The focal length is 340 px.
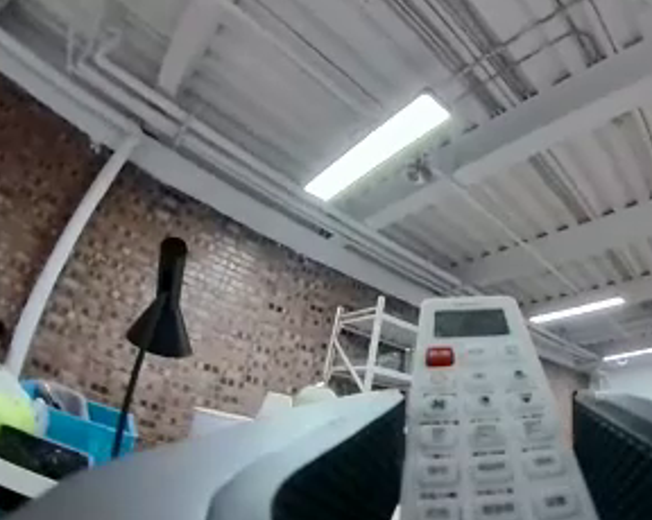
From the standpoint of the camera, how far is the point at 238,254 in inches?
114.54

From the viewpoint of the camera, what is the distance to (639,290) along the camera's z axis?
9.879 feet

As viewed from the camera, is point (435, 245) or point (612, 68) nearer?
point (612, 68)

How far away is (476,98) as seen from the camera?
1.925m

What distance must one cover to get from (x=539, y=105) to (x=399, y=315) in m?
2.559

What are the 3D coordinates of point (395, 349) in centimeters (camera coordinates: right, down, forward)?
(65.0, 91.0, 342.2)

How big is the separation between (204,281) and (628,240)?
3531 millimetres

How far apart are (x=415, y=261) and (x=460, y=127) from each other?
1.402 meters

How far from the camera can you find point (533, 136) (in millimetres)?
1682

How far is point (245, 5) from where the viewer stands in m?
1.901

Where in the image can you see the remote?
(481, 444)

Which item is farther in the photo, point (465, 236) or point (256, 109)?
point (465, 236)

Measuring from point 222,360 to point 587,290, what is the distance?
4244mm

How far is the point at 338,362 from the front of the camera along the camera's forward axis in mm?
3005

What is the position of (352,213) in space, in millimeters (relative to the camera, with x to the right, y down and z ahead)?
(218, -410, 3099)

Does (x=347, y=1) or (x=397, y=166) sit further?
(x=397, y=166)

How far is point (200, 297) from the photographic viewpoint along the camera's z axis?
2669 millimetres

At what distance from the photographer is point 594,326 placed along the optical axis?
3.857m
